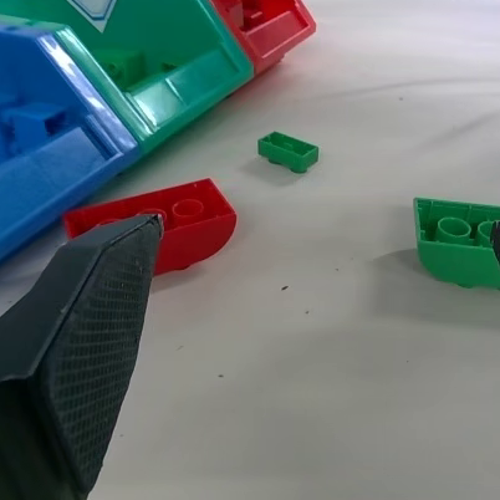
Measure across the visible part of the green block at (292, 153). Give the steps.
Actual size ≈ 3.4 cm
Endpoints: (259, 141), (315, 162)
Apparent size = √((315 - 259)² + (162 - 141)²) = 60 px
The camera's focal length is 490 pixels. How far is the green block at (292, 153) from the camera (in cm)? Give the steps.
Distance from the camera = focal length × actual size / apparent size = 490 × 3.4 / 60 = 27.8 cm
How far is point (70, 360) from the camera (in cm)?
6.3
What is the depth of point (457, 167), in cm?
27.4
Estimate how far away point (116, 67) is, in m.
0.314
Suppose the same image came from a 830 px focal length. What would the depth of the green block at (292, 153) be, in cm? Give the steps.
Distance from the camera = focal length × actual size / apparent size = 830 × 3.4 / 60 = 47.0 cm
